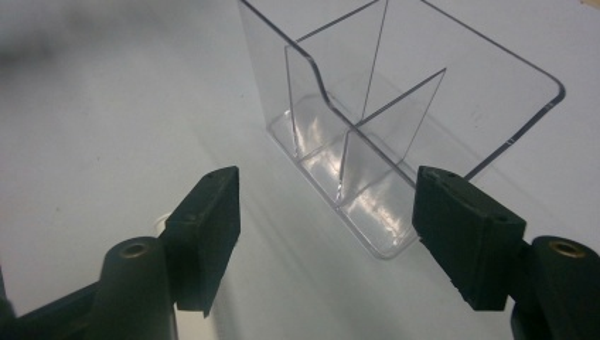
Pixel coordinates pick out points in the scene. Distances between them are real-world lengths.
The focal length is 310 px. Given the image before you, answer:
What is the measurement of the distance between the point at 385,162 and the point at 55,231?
0.210 meters

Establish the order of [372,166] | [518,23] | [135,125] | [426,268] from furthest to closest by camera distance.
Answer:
[518,23] → [135,125] → [426,268] → [372,166]

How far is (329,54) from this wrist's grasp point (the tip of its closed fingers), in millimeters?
75

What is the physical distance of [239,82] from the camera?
252mm

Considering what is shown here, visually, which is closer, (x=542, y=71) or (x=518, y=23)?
(x=542, y=71)

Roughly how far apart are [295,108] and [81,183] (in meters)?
0.165

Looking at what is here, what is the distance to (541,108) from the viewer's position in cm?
11.1

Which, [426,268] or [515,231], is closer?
[515,231]

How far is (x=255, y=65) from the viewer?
0.561ft

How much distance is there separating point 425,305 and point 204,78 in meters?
0.229

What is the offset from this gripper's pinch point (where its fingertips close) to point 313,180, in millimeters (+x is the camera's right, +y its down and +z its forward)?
(0, 1, 92)

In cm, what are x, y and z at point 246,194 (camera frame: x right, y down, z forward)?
(-3.4, 1.7, 20.2)

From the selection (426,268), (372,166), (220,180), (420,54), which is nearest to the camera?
(220,180)

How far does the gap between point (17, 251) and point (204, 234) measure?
0.652 feet

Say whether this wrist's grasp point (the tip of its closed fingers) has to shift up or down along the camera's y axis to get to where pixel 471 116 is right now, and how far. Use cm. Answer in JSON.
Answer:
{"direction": "up", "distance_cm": 3.1}

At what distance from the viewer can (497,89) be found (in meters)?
0.124

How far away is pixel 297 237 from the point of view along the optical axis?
0.186 meters

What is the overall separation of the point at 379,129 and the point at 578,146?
165 millimetres

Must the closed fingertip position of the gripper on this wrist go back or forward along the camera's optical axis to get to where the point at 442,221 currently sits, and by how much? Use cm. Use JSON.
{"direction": "back", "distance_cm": 3.0}

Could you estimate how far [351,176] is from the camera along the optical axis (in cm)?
14.2

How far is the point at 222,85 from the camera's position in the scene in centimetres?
25.1

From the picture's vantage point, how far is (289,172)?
20.9cm

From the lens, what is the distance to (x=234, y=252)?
0.183m

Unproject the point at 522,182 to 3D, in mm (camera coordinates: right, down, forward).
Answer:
(143, 8, 196)

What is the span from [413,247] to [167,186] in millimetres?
162

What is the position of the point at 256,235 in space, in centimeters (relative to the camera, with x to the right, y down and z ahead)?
(-2.6, 4.0, 18.8)
